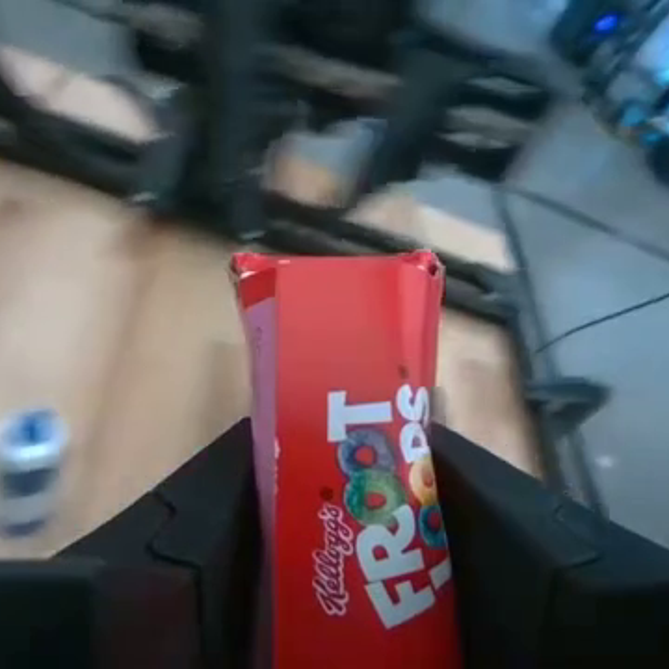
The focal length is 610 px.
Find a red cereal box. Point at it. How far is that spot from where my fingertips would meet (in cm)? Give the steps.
Where the fingertips would meet: pixel (352, 441), depth ≈ 10.9 cm
Red cereal box: pixel (341, 313), depth ≈ 8.2 cm
Ahead = object depth - fingertip depth = 8.2 - 10.9 = -2.7 cm
Right of the fingertips ≈ -0.4 cm
Down from the fingertips ≈ -2.2 cm
Total distance = √(ahead² + right² + down²) = √((-2.7)² + (-0.4)² + (-2.2)²) = 3.5 cm
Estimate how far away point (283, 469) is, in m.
0.077
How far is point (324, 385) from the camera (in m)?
0.080
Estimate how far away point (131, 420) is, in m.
0.433
